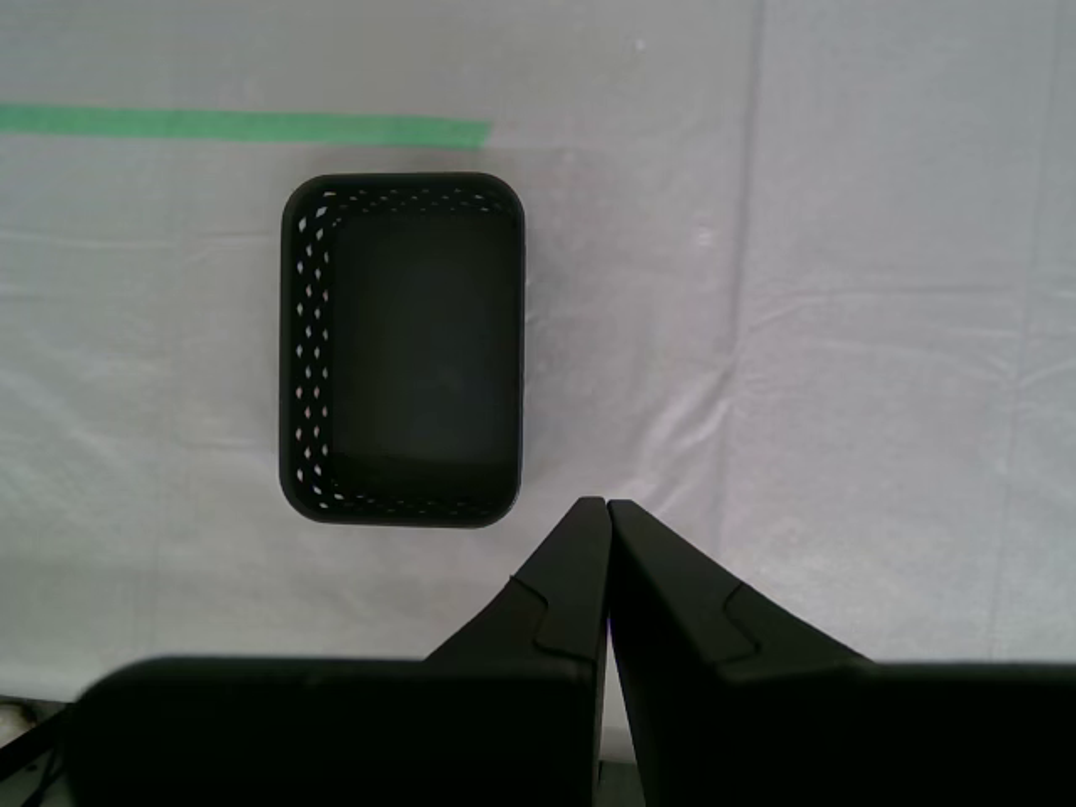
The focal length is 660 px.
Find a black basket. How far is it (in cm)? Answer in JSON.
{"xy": [400, 268], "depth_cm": 41.8}
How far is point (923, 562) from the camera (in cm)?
39.9
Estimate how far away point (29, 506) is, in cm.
45.4
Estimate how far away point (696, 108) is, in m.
0.399
